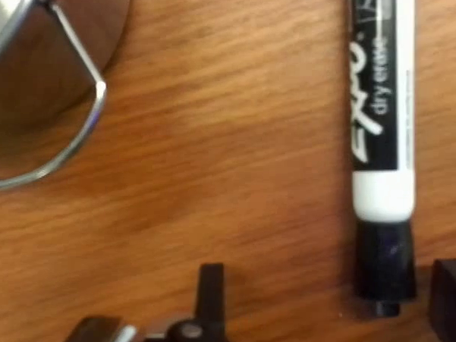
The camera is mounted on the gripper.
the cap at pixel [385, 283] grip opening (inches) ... 0.7
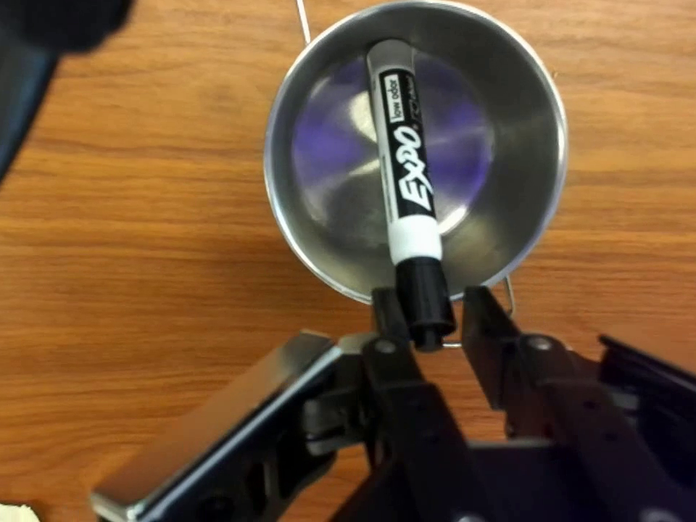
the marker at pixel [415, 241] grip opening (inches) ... 0.6
